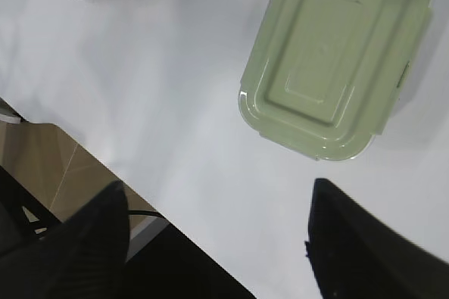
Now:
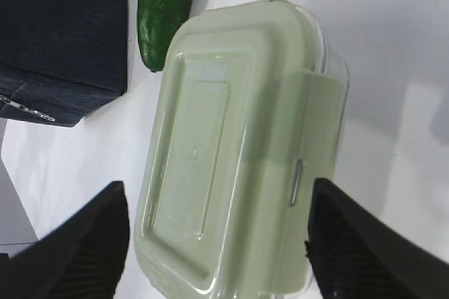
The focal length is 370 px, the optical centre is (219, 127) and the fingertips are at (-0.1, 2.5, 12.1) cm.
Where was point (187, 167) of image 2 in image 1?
[312, 56]
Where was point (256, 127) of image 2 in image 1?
[387, 39]
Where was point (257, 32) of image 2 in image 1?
out of view
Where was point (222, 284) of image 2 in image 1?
[345, 128]
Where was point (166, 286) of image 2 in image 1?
[280, 135]
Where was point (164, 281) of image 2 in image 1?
[278, 132]
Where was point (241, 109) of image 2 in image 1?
[374, 24]
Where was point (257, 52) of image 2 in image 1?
out of view
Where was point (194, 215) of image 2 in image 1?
[317, 88]
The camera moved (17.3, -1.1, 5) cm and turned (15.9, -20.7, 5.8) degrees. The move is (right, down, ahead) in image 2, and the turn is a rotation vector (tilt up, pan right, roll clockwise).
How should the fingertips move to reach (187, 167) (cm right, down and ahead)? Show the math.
Same point in image 1: (312, 56)
Lens distortion: small
With the camera's turn undone = (312, 56) rotated by (-15.9, 20.7, -5.8) degrees = (469, 139)
Disparity in x = 469 - 187 = 282 px
Pixels from centre = 469 - 219 = 250 px
Depth = (focal length × move right - pixels from centre × move ahead) / disparity = (370 × 17.3 - 250 × 5) / 282 = (6401 - 1250) / 282 = 5151 / 282 = 18.3 cm
Right of the camera = (x - centre x) × depth / focal length = (187 - 219) × 18.3 / 370 = -1.6 cm
Down from the camera = (y - centre y) × depth / focal length = (167 - 127) × 18.3 / 370 = 2.0 cm
From the fingertips = (right, down, depth) - fingertips = (-1.6, 2.0, 18.3) - (-0.1, 2.5, 12.1) = (-1.5, -0.5, 6.2) cm
Between the fingers? no
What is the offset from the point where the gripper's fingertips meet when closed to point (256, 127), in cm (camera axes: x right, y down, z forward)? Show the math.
Same point in image 1: (387, 39)
Lens distortion: small
With the camera's turn undone = (387, 39) rotated by (-15.9, 20.7, -5.8) degrees = (570, 107)
Disparity in x = 570 - 256 = 314 px
Pixels from centre = 570 - 219 = 351 px
Depth = (focal length × move right - pixels from centre × move ahead) / disparity = (370 × 17.3 - 351 × 5) / 314 = (6401 - 1755) / 314 = 4646 / 314 = 14.8 cm
Right of the camera = (x - centre x) × depth / focal length = (256 - 219) × 14.8 / 370 = 1.5 cm
Down from the camera = (y - centre y) × depth / focal length = (127 - 127) × 14.8 / 370 = 0.0 cm
From the fingertips = (right, down, depth) - fingertips = (1.5, 0.0, 14.8) - (-0.1, 2.5, 12.1) = (1.6, -2.5, 2.7) cm
Between the fingers? no
